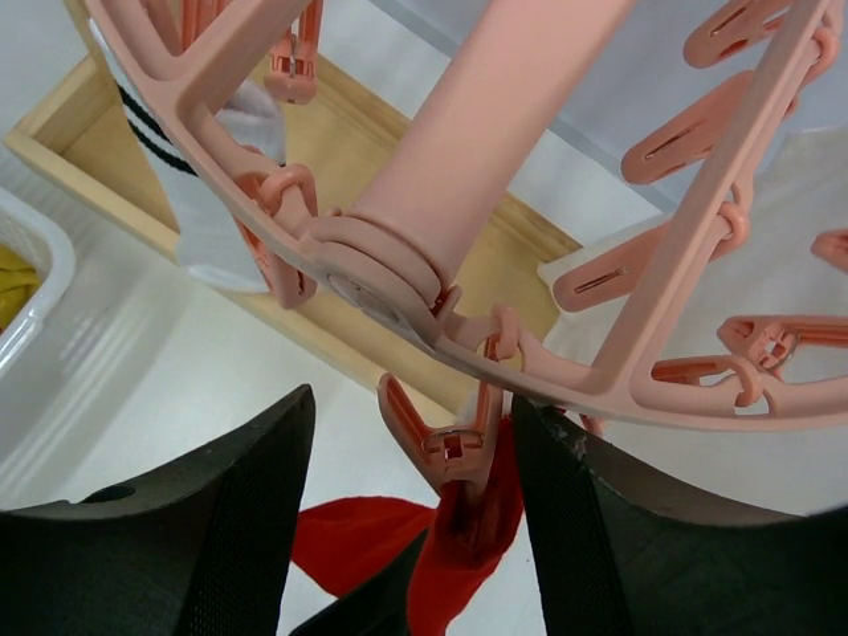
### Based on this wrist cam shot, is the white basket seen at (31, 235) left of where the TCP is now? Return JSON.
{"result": true}

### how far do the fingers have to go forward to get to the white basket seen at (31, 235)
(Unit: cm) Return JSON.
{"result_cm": 20.5}

